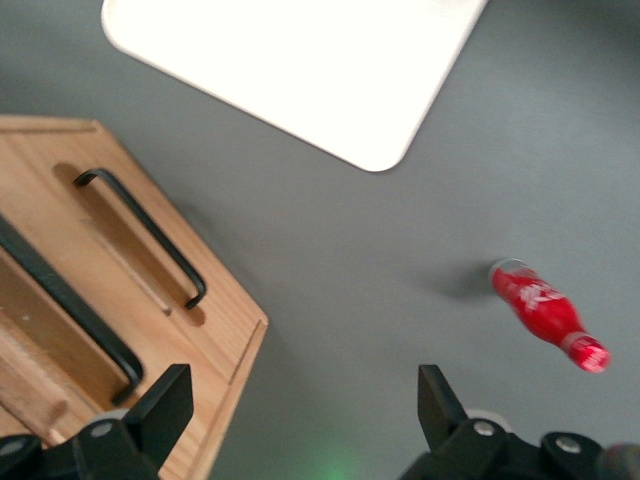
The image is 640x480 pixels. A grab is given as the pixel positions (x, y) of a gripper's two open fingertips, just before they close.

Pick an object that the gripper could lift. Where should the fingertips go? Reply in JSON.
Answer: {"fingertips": [[558, 358], [582, 320]]}

